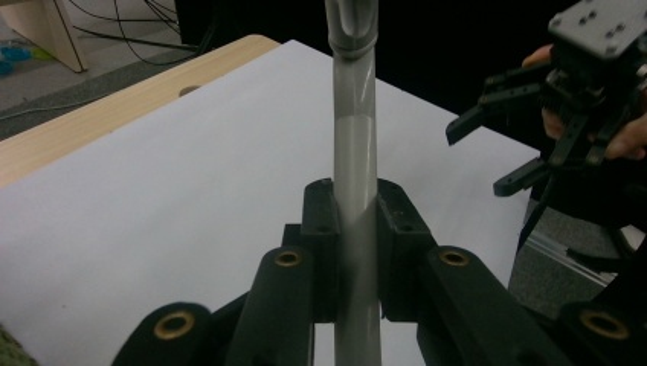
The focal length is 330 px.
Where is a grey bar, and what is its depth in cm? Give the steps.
Location: (356, 153)
Endpoints: (333, 183), (376, 182)
Size in the image = √((376 − 333)² + (183 − 182)²) = 43 px
Physical size ≈ 1.3 cm
Distance from the camera = focal length × physical size / size in the image = 330 × 1.3 / 43 = 10.0 cm
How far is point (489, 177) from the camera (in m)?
0.485
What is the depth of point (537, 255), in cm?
123.2
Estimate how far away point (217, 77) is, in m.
0.561
